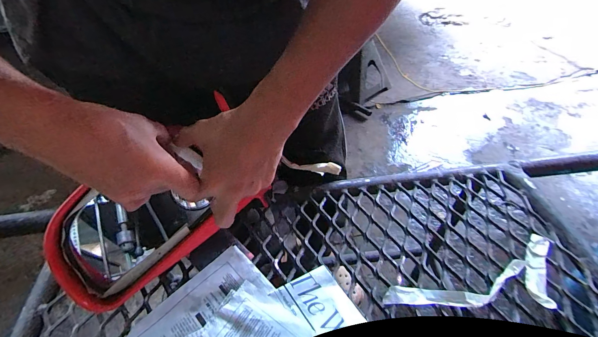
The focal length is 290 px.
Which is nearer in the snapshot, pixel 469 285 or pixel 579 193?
pixel 469 285

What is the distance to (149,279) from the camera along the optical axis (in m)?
0.326

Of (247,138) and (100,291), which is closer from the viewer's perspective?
(247,138)

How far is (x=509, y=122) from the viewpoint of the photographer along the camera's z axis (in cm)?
134.2

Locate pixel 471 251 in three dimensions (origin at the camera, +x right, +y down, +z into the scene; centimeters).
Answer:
(21.1, 10.2, 35.9)

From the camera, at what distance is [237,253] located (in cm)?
35.6

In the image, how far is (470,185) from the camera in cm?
43.1

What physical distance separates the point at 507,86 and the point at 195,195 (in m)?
1.841

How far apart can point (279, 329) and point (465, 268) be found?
8.92 inches

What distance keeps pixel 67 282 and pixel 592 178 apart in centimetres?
155.3

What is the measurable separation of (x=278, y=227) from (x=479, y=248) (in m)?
0.255

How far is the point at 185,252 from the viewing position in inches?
13.50

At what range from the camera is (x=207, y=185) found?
10.32 inches

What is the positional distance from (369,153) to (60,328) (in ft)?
3.538

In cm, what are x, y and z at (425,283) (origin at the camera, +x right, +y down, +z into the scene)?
(14.6, 13.2, 33.7)

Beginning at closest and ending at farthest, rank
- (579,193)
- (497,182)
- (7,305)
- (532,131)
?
(497,182)
(7,305)
(579,193)
(532,131)

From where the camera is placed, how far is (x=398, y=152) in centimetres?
121.1

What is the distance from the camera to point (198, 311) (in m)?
0.321

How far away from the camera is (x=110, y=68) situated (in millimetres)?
298

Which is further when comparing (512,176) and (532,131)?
(532,131)

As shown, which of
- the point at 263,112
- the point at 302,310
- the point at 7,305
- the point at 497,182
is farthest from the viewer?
the point at 7,305

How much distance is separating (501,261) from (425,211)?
0.102 metres

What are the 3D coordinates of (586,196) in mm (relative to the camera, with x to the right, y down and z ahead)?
(1009, 99, 1025)
